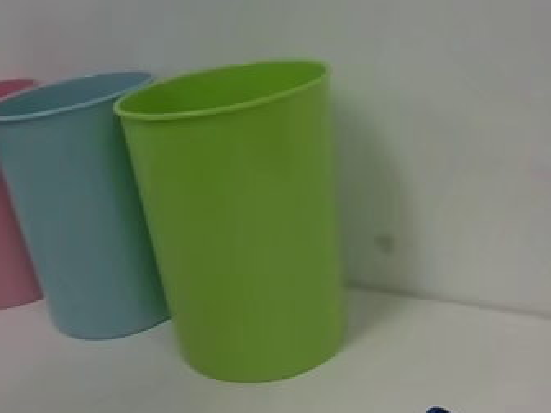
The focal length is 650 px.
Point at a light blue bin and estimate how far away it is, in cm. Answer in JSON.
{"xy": [68, 172], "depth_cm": 54.0}
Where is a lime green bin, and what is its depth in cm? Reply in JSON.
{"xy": [238, 194], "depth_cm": 44.2}
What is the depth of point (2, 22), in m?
0.74
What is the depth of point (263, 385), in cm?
51.2
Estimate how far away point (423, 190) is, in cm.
54.1
